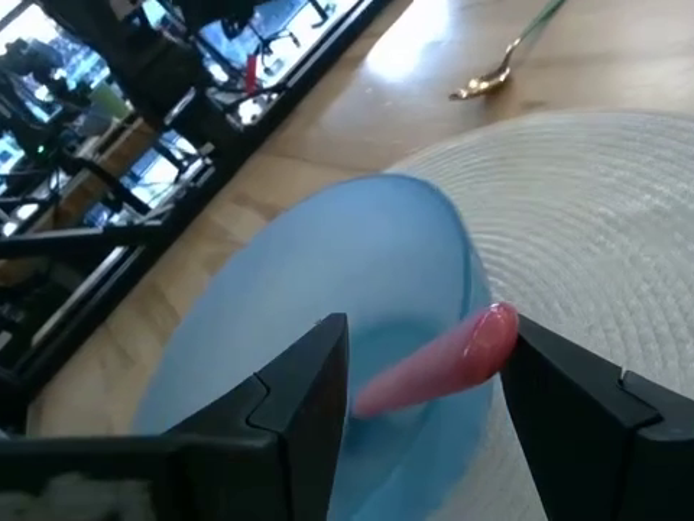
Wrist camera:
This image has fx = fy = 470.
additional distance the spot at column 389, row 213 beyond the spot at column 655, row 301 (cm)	5.1
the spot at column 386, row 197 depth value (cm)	21.3
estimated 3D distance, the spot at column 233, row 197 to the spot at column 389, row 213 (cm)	34.4
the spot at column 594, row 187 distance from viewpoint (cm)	21.6
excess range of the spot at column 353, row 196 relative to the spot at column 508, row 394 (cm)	13.3
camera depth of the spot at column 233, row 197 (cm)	52.7
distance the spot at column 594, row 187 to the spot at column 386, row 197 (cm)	10.1
